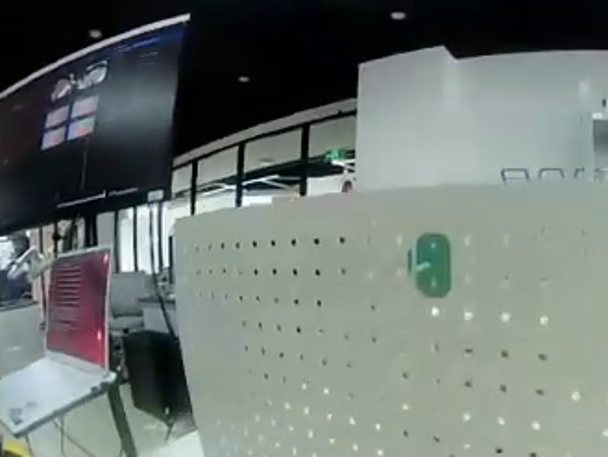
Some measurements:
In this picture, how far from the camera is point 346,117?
Approximately 4.14 m

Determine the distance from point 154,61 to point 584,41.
Approximately 2.85 m

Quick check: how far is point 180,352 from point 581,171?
Approximately 3.08 m

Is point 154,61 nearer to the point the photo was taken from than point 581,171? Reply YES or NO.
YES

